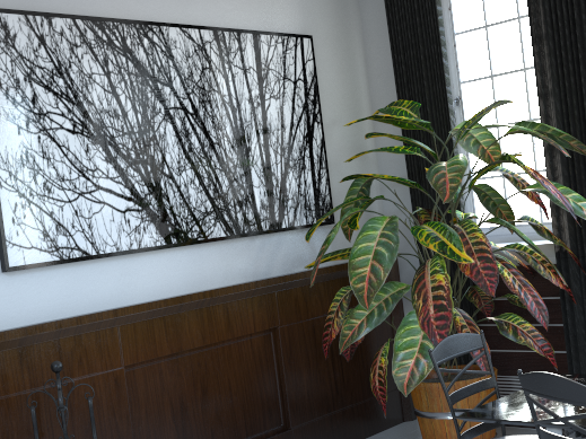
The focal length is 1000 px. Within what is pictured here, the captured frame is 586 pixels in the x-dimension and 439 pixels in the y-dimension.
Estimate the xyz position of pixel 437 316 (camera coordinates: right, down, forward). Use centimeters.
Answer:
(74, 50, 514)

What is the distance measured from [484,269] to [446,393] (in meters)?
1.02

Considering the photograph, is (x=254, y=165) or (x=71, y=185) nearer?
(x=71, y=185)

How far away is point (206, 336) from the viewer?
5.77 meters

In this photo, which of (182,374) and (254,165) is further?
(254,165)

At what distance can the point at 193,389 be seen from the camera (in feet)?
18.8

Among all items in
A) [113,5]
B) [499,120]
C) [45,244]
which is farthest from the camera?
[499,120]

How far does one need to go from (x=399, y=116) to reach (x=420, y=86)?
122 centimetres

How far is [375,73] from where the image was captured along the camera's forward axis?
23.7ft

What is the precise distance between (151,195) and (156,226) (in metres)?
0.17

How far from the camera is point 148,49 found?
563cm

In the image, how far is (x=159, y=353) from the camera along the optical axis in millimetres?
5492

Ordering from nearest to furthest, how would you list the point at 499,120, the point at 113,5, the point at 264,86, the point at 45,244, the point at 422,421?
the point at 45,244 < the point at 113,5 < the point at 422,421 < the point at 264,86 < the point at 499,120

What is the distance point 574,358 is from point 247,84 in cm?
264

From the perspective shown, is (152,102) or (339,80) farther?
(339,80)

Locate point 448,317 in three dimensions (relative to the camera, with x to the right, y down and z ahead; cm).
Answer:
(79, 50, 507)

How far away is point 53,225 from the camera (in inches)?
198

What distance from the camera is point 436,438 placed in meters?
5.86

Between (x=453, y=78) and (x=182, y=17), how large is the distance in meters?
2.18

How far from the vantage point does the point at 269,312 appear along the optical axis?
620cm

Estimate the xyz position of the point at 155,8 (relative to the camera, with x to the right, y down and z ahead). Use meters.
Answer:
(-0.79, -1.20, 5.74)

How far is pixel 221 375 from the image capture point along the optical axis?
590 cm

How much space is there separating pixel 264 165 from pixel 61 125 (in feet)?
5.05
